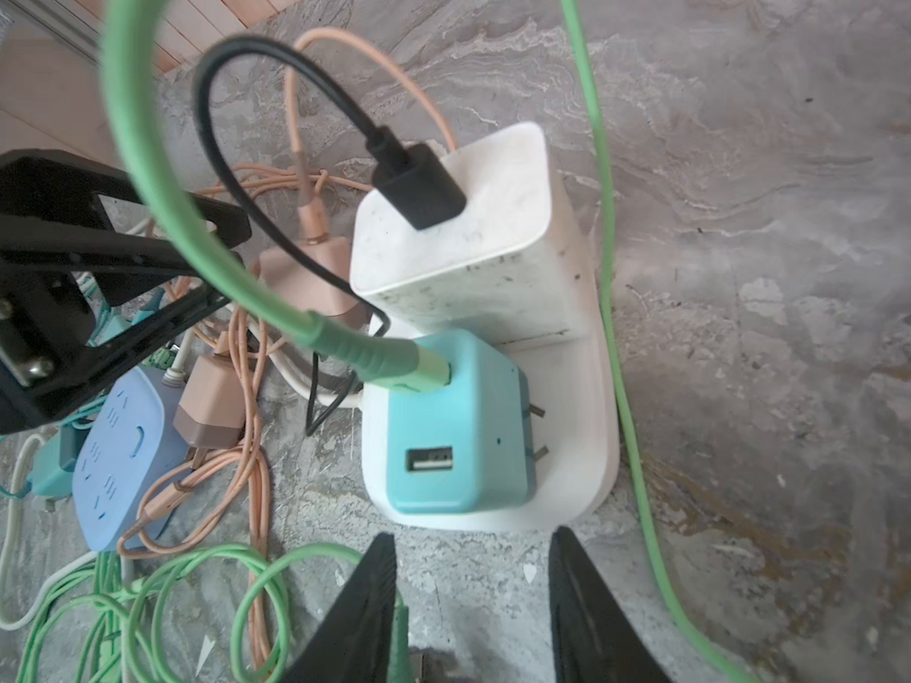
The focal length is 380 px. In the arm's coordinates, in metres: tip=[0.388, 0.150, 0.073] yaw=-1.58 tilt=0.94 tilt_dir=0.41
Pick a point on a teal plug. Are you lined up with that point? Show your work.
Teal plug: pixel (451, 438)
Going straight down, the gripper lands at: (507, 537)
Error right in the picture ~ 0.007 m (measured in the arm's xy plane; from this camera angle, the point appears left of the landing spot)
Error up in the picture ~ 0.023 m
Picture right, in the arm's axes = (cos(yaw), sin(yaw)) = (cos(-1.58), sin(-1.58)) = (-0.009, -1.000)
Picture up, in the arm's axes = (-sin(yaw), cos(yaw)) = (1.000, -0.009)
Move = error right * picture right + error up * picture up = 0.007 * (-0.009, -1.000) + 0.023 * (1.000, -0.009) = (0.023, -0.007) m
New position = tip + move = (0.388, 0.150) + (0.023, -0.007) = (0.411, 0.143) m
Length of the move = sqrt(0.023**2 + (-0.007)**2) = 0.024 m
Lined up (within 0.02 m)? 0.024 >= 0.02, so no
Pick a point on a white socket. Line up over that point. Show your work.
White socket: pixel (569, 414)
Going straight down, the gripper lands at: (507, 537)
Error right in the picture ~ 0.024 m
Error up in the picture ~ 0.033 m
Picture right, in the arm's axes = (cos(yaw), sin(yaw)) = (cos(-1.58), sin(-1.58)) = (-0.009, -1.000)
Picture up, in the arm's axes = (-sin(yaw), cos(yaw)) = (1.000, -0.009)
Move = error right * picture right + error up * picture up = 0.024 * (-0.009, -1.000) + 0.033 * (1.000, -0.009) = (0.033, -0.024) m
New position = tip + move = (0.388, 0.150) + (0.033, -0.024) = (0.421, 0.126) m
Length of the move = sqrt(0.033**2 + (-0.024)**2) = 0.041 m
Already lined up (within 0.02 m)? 0.041 >= 0.02, so no
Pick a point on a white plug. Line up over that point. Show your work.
White plug: pixel (463, 236)
Going straight down, the gripper lands at: (507, 537)
Error right in the picture ~ 0.017 m (measured in the arm's xy plane; from this camera angle, the point appears left of the landing spot)
Error up in the picture ~ 0.063 m
Picture right, in the arm's axes = (cos(yaw), sin(yaw)) = (cos(-1.58), sin(-1.58)) = (-0.009, -1.000)
Picture up, in the arm's axes = (-sin(yaw), cos(yaw)) = (1.000, -0.009)
Move = error right * picture right + error up * picture up = 0.017 * (-0.009, -1.000) + 0.063 * (1.000, -0.009) = (0.063, -0.018) m
New position = tip + move = (0.388, 0.150) + (0.063, -0.018) = (0.451, 0.132) m
Length of the move = sqrt(0.063**2 + (-0.018)**2) = 0.066 m
Already lined up (within 0.02 m)? 0.066 >= 0.02, so no
